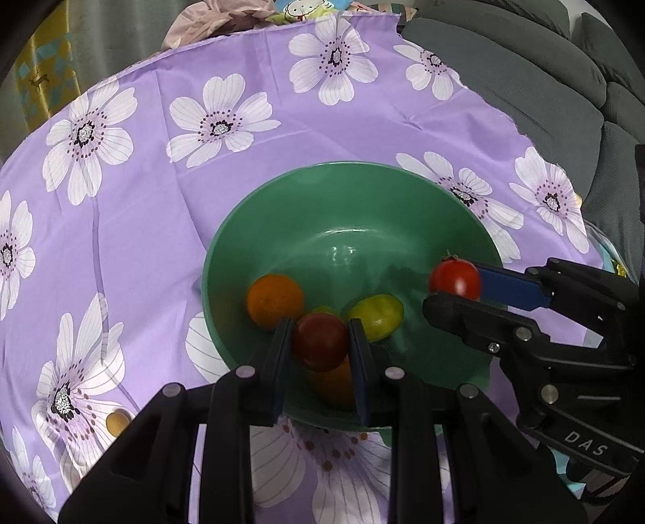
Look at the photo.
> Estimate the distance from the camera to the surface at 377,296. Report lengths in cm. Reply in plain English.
Approximately 18.1 cm.
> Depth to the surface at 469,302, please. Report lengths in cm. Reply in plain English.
The camera is 8.7 cm from the surface at 469,302.
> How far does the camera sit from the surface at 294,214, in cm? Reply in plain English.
21.5 cm.
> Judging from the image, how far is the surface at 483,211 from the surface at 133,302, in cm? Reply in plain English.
Close to 45.8 cm.
